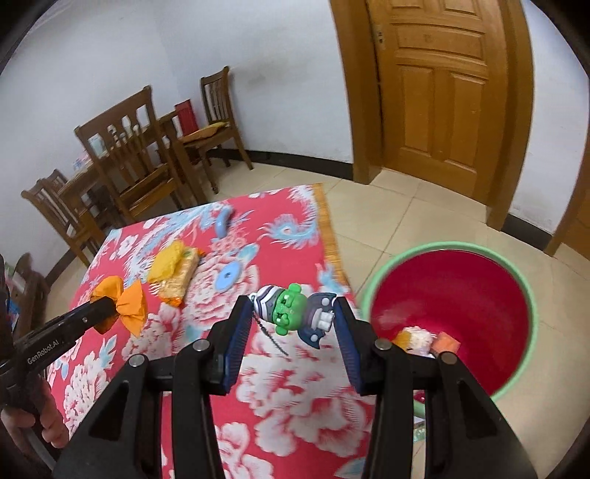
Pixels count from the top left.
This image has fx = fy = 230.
Which one's nearer, the wooden door located at (439, 95) or the surface at (395, 124)?
[A] the surface at (395, 124)
[B] the wooden door located at (439, 95)
B

Which one's nearer, the blue tube located at (223, 223) or the snack packet located at (179, 280)?
[A] the blue tube
[B] the snack packet
B

Which one's nearer, the blue disc located at (229, 278) or the surface at (228, 125)?
[A] the blue disc located at (229, 278)
[B] the surface at (228, 125)
A

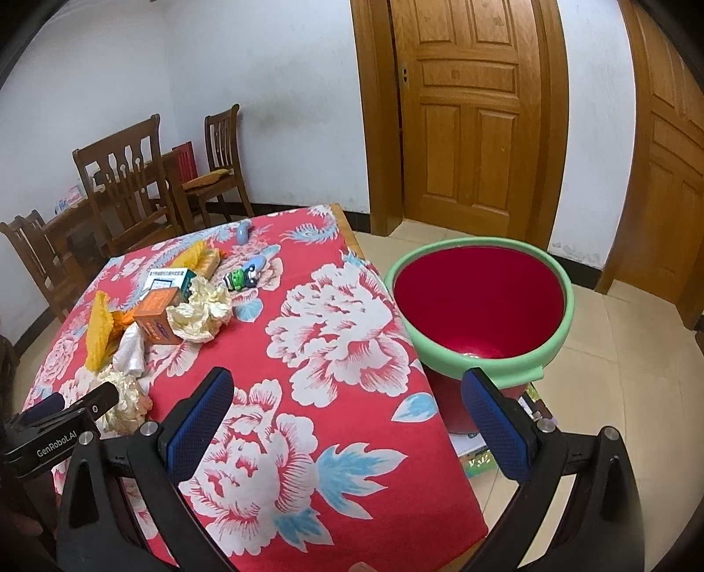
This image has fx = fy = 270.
Which one's nearer, the small green toy located at (242, 276) or the table located at (352, 352)?
[A] the small green toy
[B] the table
B

Which one's nearer, the surface at (319, 412) or the surface at (348, 296)?
[A] the surface at (319, 412)
[B] the surface at (348, 296)
A

Which one's nearer, the surface at (425, 478) or the surface at (205, 118)?
[A] the surface at (425, 478)
[B] the surface at (205, 118)
A

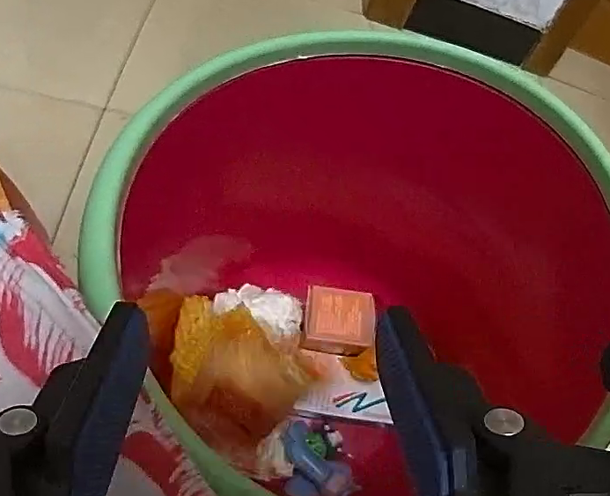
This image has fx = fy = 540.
Which one's nearer, the surface at (565, 251) or the orange snack packet located at (236, 380)?
[A] the surface at (565, 251)
[B] the orange snack packet located at (236, 380)
A

Which one's nearer, the surface at (583, 458) or the blue tube located at (319, 463)?
[A] the blue tube located at (319, 463)
[B] the surface at (583, 458)
B

Which one's nearer, the surface at (297, 11) or the surface at (72, 183)?
[A] the surface at (72, 183)
[B] the surface at (297, 11)
A

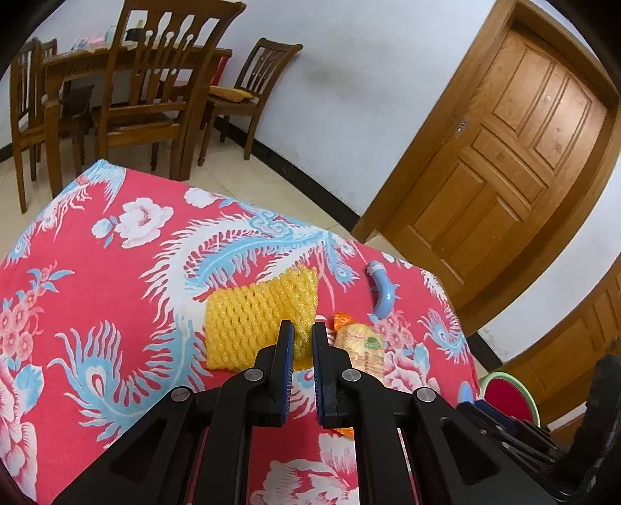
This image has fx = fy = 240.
Which one's nearer, the cloth located at (382, 295) or the surface at (384, 74)?
[A] the surface at (384, 74)
[B] the cloth located at (382, 295)
B

Which one's nearer, the surface at (163, 183) or the surface at (146, 343)?
[A] the surface at (146, 343)
[B] the surface at (163, 183)
A

Which one's nearer, the surface at (272, 84) or the surface at (186, 311)?
[A] the surface at (272, 84)
[B] the surface at (186, 311)
B

